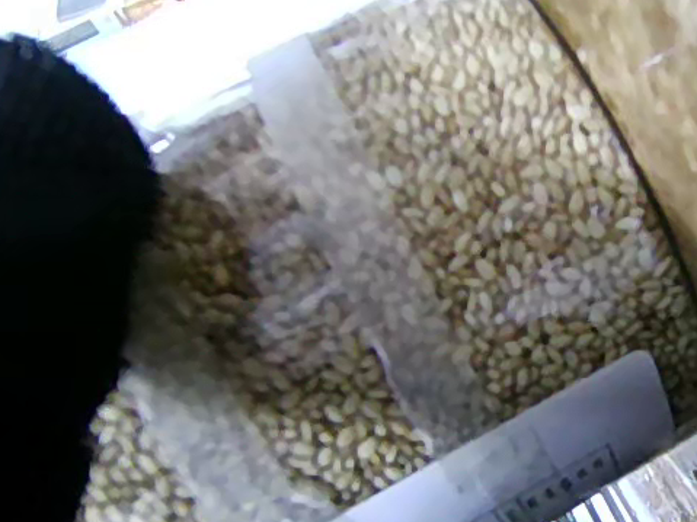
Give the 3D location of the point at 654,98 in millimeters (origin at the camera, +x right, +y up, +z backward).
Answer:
(28, 15, -71)

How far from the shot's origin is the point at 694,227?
78 millimetres

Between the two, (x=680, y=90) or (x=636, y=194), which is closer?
(x=680, y=90)

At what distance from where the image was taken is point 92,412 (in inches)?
3.03

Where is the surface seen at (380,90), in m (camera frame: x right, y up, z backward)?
(0.004, 0.019, -0.095)

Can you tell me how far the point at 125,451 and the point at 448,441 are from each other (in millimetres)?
33

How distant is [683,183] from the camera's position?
74 millimetres

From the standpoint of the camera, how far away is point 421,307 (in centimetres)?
8.7

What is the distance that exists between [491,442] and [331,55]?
5.0 cm

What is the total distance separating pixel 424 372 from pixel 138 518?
0.034 m

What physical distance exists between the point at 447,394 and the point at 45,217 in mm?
42

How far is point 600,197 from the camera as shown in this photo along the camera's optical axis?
85 millimetres

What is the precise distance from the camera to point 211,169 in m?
0.096

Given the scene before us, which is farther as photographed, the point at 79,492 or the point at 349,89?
the point at 349,89

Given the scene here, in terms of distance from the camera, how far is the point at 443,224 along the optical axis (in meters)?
0.088

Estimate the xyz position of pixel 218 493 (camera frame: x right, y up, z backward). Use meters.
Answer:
(-0.013, -0.025, -0.090)

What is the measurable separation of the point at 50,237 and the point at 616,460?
64 mm

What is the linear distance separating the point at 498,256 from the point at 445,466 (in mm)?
24

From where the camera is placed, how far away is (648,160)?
3.22 inches

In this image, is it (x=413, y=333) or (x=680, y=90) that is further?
(x=413, y=333)

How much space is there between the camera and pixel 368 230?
0.089 metres
